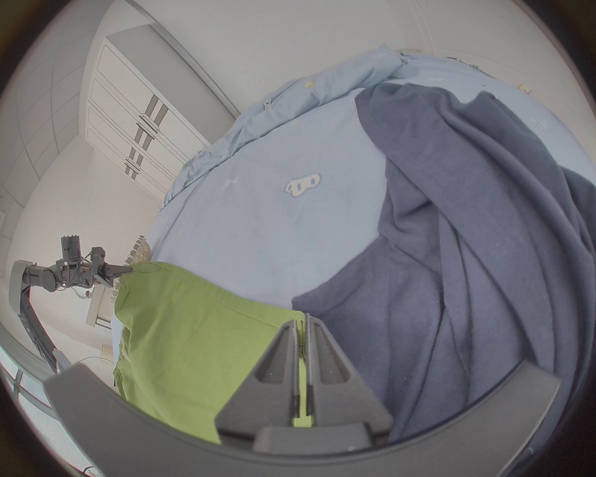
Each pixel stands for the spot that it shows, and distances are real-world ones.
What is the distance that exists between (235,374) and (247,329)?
0.04 metres

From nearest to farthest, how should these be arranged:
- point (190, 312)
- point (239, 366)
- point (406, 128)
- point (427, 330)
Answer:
point (427, 330)
point (239, 366)
point (406, 128)
point (190, 312)

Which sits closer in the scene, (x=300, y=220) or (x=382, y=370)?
(x=382, y=370)

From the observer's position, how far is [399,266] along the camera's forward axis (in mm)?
94

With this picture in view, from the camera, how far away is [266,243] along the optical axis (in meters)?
0.17

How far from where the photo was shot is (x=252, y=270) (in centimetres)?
16.4

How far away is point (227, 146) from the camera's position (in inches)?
20.21

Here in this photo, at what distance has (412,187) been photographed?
0.11 m

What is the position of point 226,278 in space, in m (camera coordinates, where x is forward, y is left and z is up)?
(0.179, 0.084, -0.047)

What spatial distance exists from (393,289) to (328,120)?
1.051ft

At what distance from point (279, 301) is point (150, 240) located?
3.176ft

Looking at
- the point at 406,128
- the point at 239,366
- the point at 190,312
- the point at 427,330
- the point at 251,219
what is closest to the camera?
the point at 427,330

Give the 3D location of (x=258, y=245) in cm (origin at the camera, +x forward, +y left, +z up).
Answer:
(17.9, 4.4, -0.7)

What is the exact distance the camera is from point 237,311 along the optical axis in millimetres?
133

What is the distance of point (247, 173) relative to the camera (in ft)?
1.03

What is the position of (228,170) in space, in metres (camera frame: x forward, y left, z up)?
(0.414, 0.195, 0.193)

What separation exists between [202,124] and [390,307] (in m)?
1.55

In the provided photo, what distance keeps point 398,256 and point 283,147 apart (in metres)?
0.30

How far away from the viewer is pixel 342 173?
0.556 ft

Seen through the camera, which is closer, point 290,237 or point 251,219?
point 290,237

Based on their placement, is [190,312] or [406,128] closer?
[406,128]

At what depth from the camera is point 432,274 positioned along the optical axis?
0.259ft

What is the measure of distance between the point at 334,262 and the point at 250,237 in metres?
0.11
